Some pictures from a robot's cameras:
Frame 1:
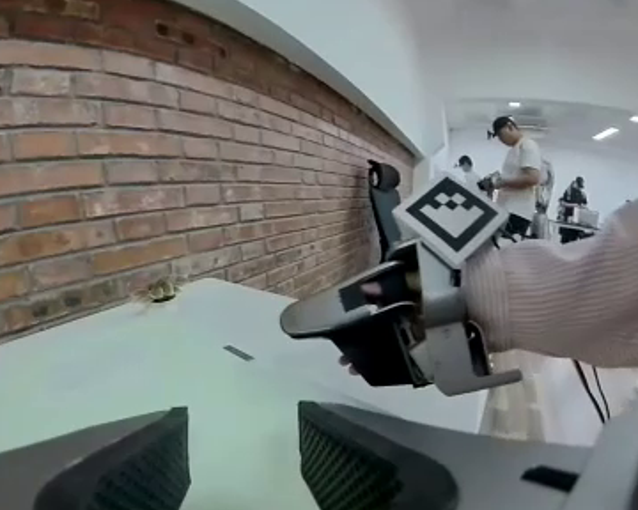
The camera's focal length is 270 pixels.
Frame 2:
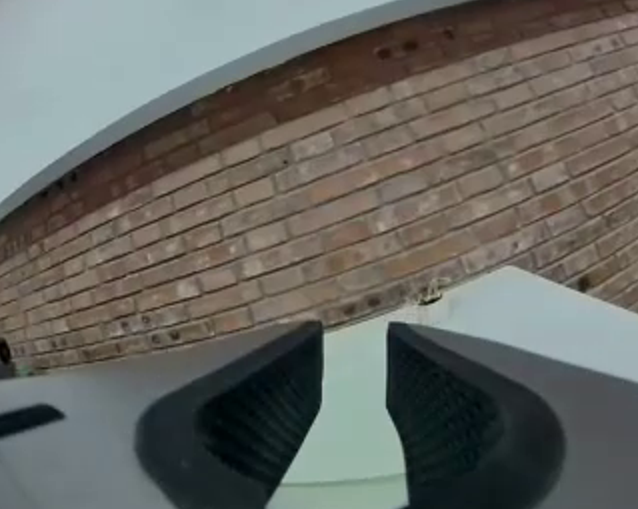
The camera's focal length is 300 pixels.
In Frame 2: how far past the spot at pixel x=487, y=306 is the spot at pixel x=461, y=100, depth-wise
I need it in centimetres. 11.5
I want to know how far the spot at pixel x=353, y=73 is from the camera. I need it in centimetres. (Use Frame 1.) 106.1
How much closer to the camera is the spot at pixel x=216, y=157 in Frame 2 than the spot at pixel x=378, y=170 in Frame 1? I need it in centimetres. 71.8
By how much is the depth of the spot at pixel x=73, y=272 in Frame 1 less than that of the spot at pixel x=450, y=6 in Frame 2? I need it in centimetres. 24.3
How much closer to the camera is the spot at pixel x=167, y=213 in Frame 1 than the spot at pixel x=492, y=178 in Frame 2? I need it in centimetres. 11.6
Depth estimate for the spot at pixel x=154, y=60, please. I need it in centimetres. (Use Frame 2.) 62.6
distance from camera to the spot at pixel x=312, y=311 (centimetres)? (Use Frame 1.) 21.7
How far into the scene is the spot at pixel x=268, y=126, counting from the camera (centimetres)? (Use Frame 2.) 73.4
